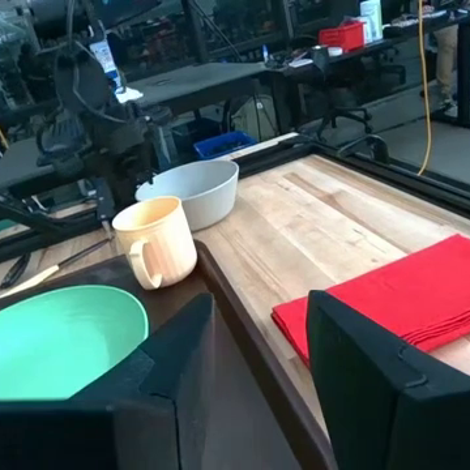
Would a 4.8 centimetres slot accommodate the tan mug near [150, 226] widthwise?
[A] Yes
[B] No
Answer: [B]
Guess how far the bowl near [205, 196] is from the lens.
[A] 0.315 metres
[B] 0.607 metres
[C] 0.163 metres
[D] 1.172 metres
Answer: [B]
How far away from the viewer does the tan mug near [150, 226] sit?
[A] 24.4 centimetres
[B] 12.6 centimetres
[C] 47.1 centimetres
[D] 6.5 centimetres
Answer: [C]
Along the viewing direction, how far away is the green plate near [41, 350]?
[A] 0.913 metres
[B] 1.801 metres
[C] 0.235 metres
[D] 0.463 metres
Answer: [D]
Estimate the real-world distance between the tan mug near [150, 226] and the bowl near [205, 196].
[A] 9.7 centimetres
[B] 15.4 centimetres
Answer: [B]
